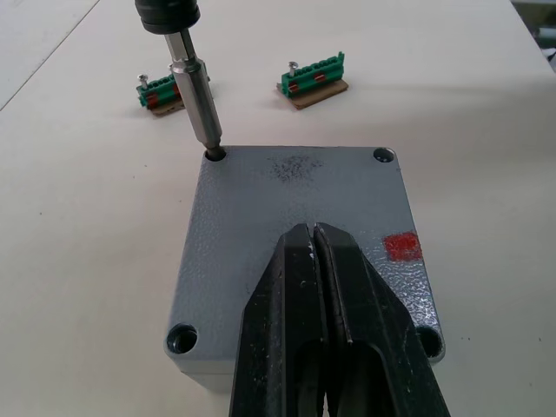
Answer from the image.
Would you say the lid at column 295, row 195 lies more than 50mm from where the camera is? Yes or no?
yes
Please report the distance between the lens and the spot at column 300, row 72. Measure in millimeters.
227
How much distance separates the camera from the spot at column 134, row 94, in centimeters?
25
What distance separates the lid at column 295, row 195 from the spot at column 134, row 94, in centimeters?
19
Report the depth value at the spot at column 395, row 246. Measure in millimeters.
104
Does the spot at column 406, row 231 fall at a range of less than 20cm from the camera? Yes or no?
yes
